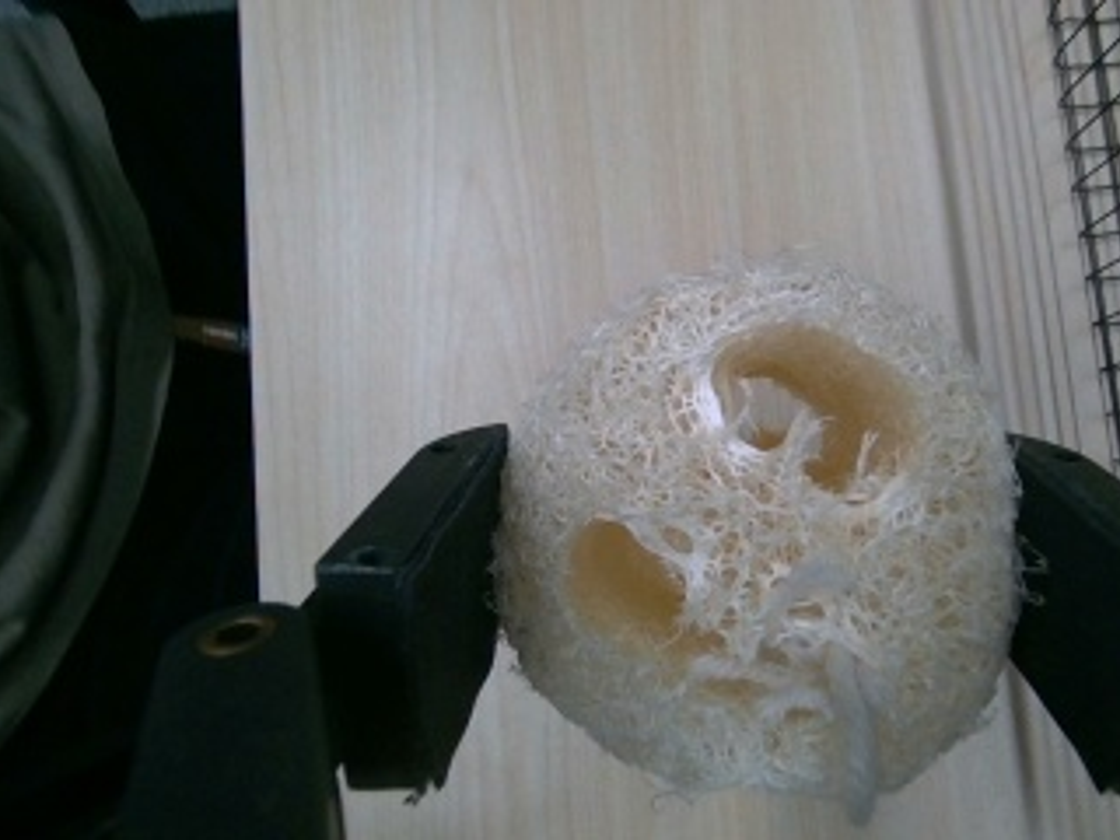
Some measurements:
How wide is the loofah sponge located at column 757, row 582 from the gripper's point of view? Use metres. Width-wise, the loofah sponge located at column 757, row 582 comes in at 0.05 m.
